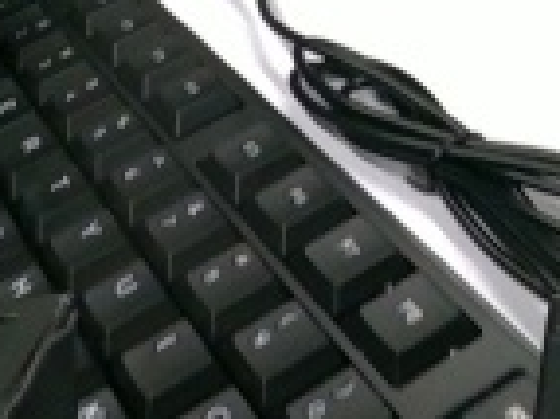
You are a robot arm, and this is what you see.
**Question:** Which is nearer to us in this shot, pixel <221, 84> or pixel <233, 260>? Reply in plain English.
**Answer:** Looks like pixel <233, 260>.

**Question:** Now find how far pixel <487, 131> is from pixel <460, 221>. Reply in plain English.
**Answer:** Close to 3.4 centimeters.

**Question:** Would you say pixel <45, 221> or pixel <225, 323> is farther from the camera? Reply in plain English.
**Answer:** Pixel <45, 221> is farther.

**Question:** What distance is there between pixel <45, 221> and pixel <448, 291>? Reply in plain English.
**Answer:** Roughly 9.0 centimeters in a straight line.

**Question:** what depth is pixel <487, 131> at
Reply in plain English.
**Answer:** Pixel <487, 131> sits about 21.9 centimeters away.

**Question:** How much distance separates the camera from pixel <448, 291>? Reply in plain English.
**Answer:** Depth: 16.0 centimeters.

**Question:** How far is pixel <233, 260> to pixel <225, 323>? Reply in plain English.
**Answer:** The distance is about 1.4 centimeters.

